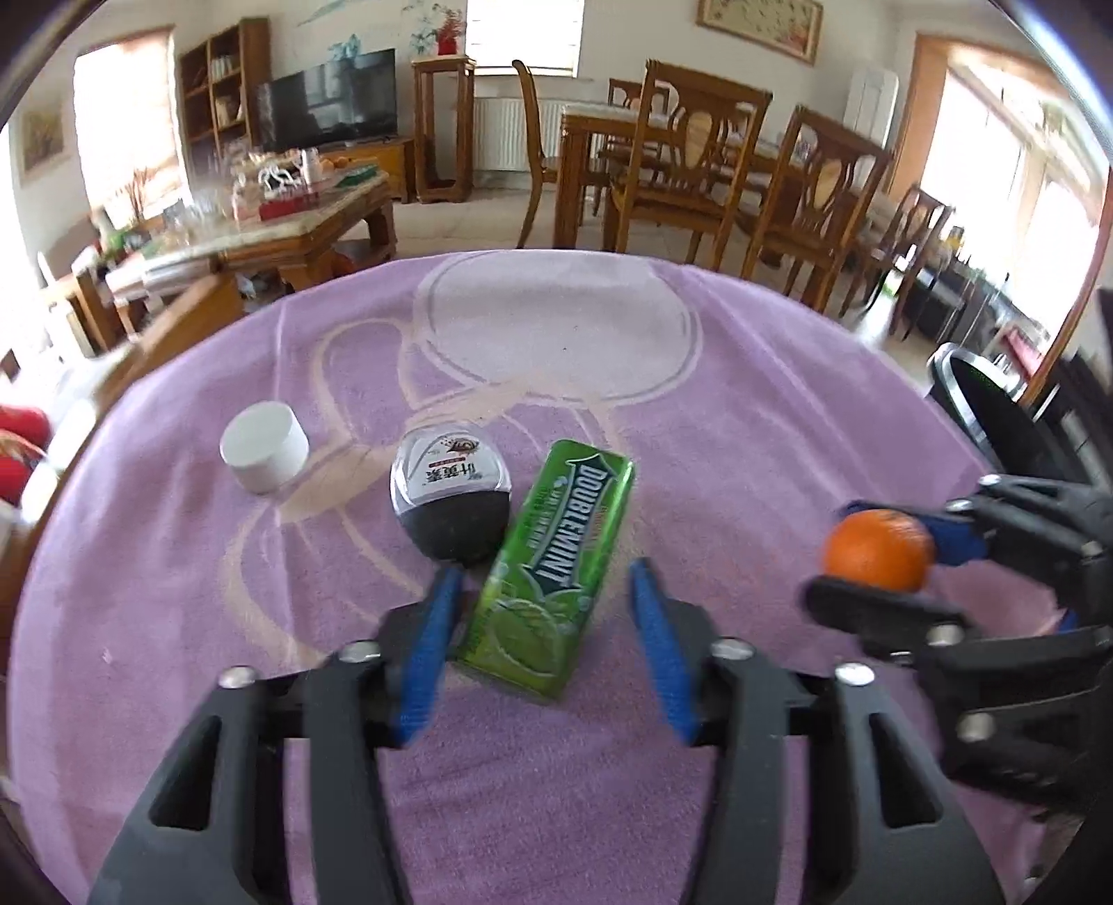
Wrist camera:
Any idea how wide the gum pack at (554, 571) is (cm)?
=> 2.9 centimetres
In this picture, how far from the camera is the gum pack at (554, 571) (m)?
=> 0.113 metres
